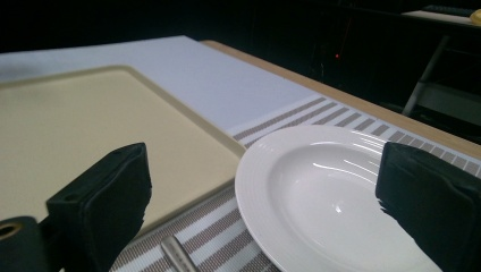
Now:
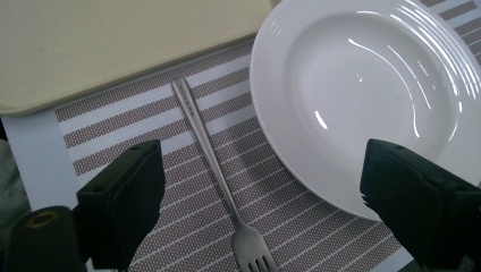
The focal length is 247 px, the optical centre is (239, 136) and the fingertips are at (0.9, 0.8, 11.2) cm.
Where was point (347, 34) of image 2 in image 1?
[310, 161]
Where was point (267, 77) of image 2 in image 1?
[256, 208]
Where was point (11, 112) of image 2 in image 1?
out of view
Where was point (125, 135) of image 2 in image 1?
out of view
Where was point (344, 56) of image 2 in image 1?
[314, 178]
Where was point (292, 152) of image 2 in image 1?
out of view
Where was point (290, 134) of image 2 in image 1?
[299, 256]
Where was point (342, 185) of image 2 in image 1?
out of view
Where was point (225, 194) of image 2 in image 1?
out of view
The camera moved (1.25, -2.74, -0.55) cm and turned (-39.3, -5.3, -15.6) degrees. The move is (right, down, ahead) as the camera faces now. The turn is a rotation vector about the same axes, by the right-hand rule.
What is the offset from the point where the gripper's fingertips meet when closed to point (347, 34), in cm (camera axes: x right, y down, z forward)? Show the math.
Same point in image 1: (310, 161)
Lens distortion: small
Without the rotation = (310, 161) rotated by (39.3, 5.3, 15.6) degrees = (365, 1)
Shift in y = 1 - 34 = -33 px
Pixels from centre = 1 - 136 = -135 px
Depth = (focal length * move down - pixels from centre * move ahead) / shift = (247 * (-2.74) - (-135) * (-0.55)) / (-33) = (-676.78 - 74.25) / (-33) = -751.03 / (-33) = 22.8 cm
Right of the camera ≈ 10.1 cm
Down from the camera ≈ -9.5 cm
Offset = (right, down, depth) - fingertips = (10.1, -9.5, 22.8) - (0.9, 0.8, 11.2) = (9.2, -10.3, 11.6) cm
Between the fingers? no
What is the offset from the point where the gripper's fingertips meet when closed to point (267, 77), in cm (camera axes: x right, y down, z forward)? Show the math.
Same point in image 1: (256, 208)
Lens distortion: small
Without the rotation = (256, 208) rotated by (39.3, 5.3, 15.6) degrees = (284, 39)
Shift in y = 39 - 77 = -38 px
Pixels from centre = 39 - 136 = -97 px
Depth = (focal length * move down - pixels from centre * move ahead) / shift = (247 * (-2.74) - (-97) * (-0.55)) / (-38) = (-676.78 - 53.35) / (-38) = -730.13 / (-38) = 19.2 cm
Right of the camera = (x - centre x) * depth / focal length = (267 - 239) * 19.2 / 247 = 2.2 cm
Down from the camera = (y - centre y) * depth / focal length = (77 - 136) * 19.2 / 247 = -4.6 cm
Offset = (right, down, depth) - fingertips = (2.2, -4.6, 19.2) - (0.9, 0.8, 11.2) = (1.3, -5.4, 8.0) cm
Between the fingers? no
